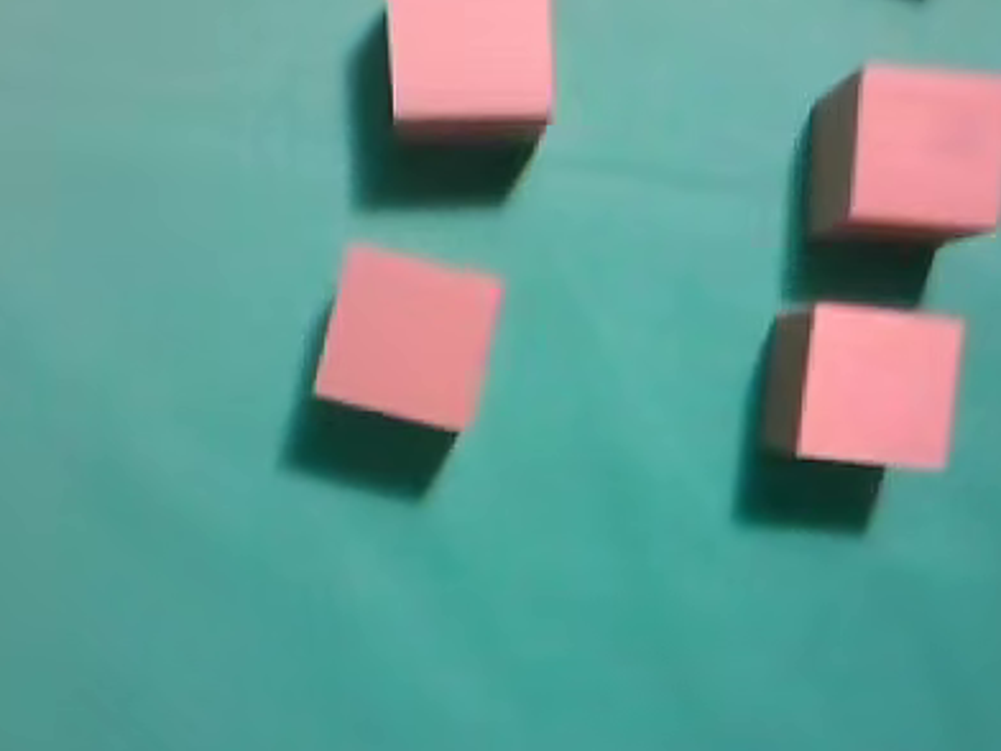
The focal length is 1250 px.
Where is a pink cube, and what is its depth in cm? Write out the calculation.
Position in the image: (866, 376)
Edges: (770, 375), (955, 395)
Size in pixels = sqrt((955 - 770)^2 + (395 - 375)^2) = 186 px
Actual size ≈ 3.7 cm
Distance = focal length * actual size / size in pixels = 1250 * 3.7 / 186 = 24.9 cm
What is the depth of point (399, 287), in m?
0.23
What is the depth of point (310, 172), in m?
0.26
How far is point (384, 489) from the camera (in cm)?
26.5
